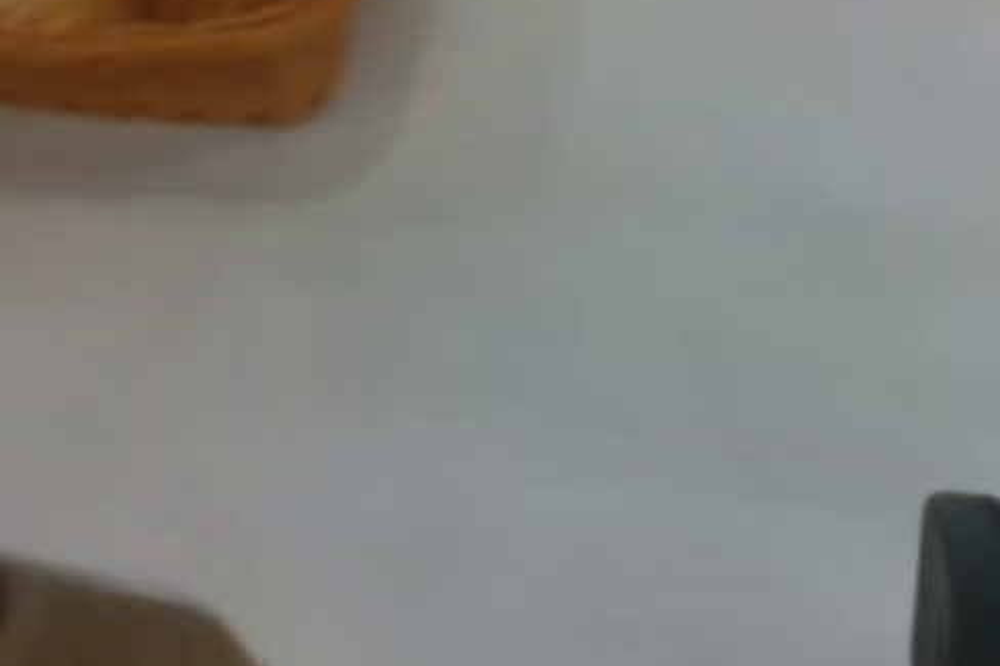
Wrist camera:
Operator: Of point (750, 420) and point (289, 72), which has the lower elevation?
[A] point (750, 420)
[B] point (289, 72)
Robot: A
